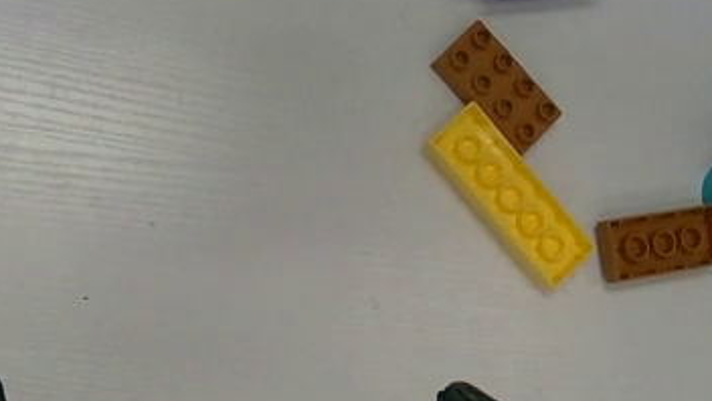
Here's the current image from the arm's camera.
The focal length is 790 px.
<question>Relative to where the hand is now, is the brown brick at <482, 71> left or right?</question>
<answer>Right, judging by the image.</answer>
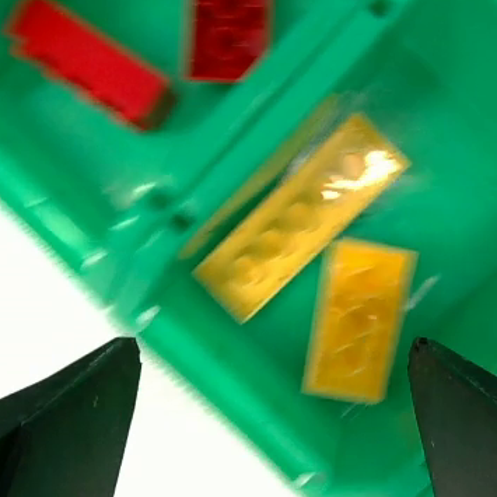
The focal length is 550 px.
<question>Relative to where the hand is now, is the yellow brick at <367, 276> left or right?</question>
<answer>Right, judging by the image.</answer>
